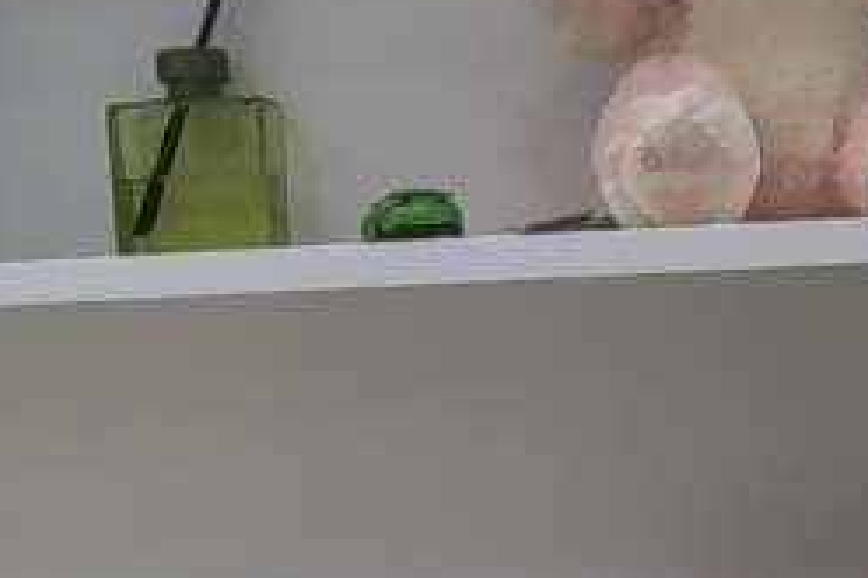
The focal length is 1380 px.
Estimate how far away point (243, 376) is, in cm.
82.4
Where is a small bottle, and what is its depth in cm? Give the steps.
Location: (194, 152)
Edge pixels: (109, 153), (280, 142)
Size in the image = sqrt((280 - 109)**2 + (153 - 142)**2) = 171 px
True size ~ 9.7 cm
Distance from the camera = focal length * true size / size in the image = 1380 * 9.7 / 171 = 78.3 cm
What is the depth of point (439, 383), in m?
0.814
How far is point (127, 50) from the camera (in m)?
0.806
